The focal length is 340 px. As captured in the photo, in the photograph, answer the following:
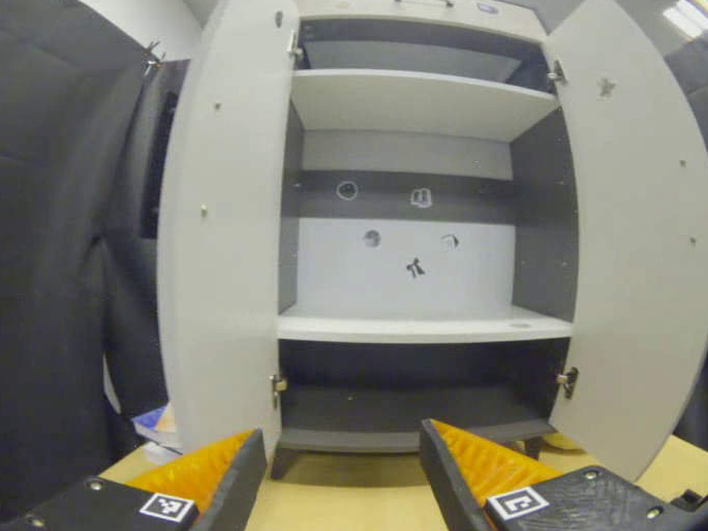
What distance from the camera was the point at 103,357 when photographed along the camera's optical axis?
834mm

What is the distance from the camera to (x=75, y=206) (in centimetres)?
72.1

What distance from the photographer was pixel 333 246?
0.67 metres

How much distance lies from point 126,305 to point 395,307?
2.740 ft

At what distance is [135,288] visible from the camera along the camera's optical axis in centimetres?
88.1

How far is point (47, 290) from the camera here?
2.012 ft

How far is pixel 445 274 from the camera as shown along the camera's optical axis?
67.7 centimetres

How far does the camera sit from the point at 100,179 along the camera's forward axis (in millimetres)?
817

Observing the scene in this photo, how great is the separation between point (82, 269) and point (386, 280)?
2.931ft

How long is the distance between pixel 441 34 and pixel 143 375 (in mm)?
1315

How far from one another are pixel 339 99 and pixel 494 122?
0.30 meters

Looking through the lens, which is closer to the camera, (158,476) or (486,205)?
(158,476)

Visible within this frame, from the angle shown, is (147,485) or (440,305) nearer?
(147,485)

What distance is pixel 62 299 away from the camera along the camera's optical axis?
26.42 inches

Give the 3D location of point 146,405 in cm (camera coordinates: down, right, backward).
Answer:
(56.9, -72.6, -90.4)

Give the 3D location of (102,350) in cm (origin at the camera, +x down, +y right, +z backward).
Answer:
(32.2, -81.8, -82.3)

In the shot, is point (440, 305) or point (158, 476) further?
point (440, 305)

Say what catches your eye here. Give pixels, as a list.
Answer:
- wooden table [332,528]
- white cabinet [420,326]
